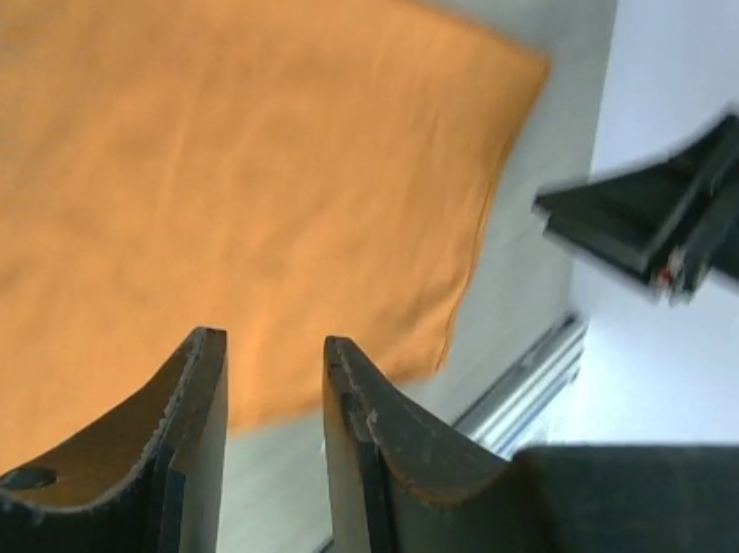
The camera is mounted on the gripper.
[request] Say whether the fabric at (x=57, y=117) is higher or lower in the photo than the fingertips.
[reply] Higher
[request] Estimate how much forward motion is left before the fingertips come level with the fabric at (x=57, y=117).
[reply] Roughly 110 millimetres
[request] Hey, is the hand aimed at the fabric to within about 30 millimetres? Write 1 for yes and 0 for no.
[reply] 0
